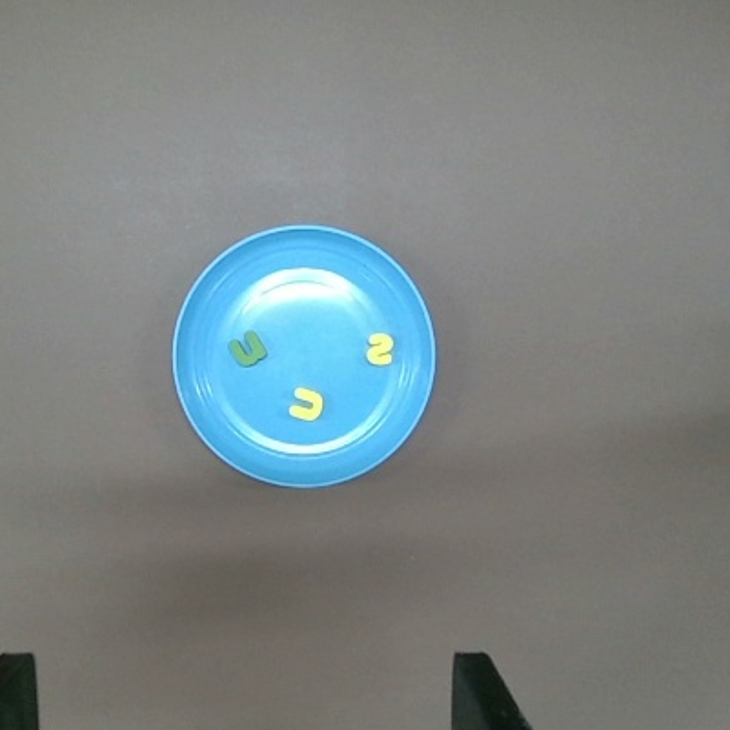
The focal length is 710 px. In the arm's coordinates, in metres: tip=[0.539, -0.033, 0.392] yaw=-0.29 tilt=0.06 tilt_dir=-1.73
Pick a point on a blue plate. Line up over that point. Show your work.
Blue plate: pixel (250, 435)
Going straight down, the gripper lands at: (274, 407)
Error right in the picture ≈ -0.020 m
Error up in the picture ≈ -0.022 m
Picture right, in the arm's axes = (cos(yaw), sin(yaw)) = (cos(-0.29), sin(-0.29)) = (0.958, -0.286)
Picture up, in the arm's axes = (-sin(yaw), cos(yaw)) = (0.286, 0.958)
Move = error right * picture right + error up * picture up = -0.020 * (0.958, -0.286) + (-0.022) * (0.286, 0.958) = (-0.025, -0.015) m
New position = tip + move = (0.539, -0.033) + (-0.025, -0.015) = (0.514, -0.048) m
Length of the move = sqrt((-0.025)^2 + (-0.015)^2) = 0.029 m
Already lined up (within 0.02 m)? 0.029 >= 0.02, so no
